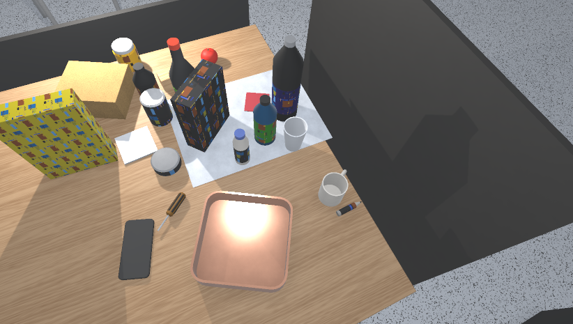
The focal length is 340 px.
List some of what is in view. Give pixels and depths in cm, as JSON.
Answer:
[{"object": "mug", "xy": [333, 187], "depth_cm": 102.4}, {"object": "bin", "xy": [243, 242], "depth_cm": 92.9}, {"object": "bottle", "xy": [241, 147], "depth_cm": 95.4}]

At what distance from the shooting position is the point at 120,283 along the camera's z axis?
86.2 cm

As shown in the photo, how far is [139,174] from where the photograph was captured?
101.1cm

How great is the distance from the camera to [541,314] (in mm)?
1513

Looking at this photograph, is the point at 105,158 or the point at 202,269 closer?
the point at 202,269

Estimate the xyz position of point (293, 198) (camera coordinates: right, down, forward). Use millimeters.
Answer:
(20, 108, 1003)

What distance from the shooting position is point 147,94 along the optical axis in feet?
3.339

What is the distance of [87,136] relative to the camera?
0.893 metres

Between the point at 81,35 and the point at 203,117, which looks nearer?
the point at 203,117

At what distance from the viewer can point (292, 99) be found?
104.0 cm

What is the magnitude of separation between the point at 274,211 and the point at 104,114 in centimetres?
63.6

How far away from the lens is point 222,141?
1.082 metres

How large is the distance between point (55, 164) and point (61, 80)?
0.292 m

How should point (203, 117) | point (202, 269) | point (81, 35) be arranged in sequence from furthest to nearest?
point (81, 35) > point (203, 117) > point (202, 269)

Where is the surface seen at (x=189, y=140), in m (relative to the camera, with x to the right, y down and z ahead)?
(-0.296, -0.066, 1.029)

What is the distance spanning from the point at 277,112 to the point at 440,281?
117.4 cm

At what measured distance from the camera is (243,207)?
0.976 meters

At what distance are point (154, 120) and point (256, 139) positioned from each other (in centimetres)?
32.5
